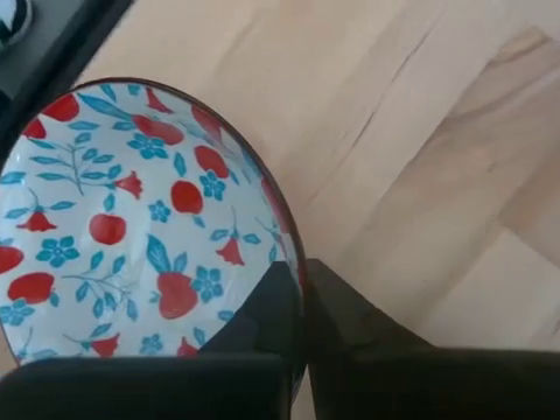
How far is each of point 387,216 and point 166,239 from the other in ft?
0.32

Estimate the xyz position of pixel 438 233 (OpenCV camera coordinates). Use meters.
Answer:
(0.072, 0.011, 0.176)

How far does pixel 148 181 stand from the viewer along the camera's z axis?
0.463ft

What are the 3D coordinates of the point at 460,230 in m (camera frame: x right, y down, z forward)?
(0.082, 0.009, 0.176)

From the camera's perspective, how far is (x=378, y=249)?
0.577ft

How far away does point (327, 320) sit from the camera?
0.239ft

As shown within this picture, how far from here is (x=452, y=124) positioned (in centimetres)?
17.6

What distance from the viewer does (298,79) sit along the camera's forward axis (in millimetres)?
176

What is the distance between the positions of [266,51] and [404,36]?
63 mm

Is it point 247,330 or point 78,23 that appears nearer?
point 247,330

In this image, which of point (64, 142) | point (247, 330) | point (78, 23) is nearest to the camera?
point (247, 330)

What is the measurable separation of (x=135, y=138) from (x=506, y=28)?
0.555 feet

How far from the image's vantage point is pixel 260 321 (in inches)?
2.70

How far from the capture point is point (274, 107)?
17.6 centimetres

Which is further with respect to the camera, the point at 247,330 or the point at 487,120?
the point at 487,120

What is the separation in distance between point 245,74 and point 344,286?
12.4 cm

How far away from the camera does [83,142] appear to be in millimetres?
132

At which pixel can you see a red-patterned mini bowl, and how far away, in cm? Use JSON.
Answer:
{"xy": [140, 222], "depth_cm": 14.9}
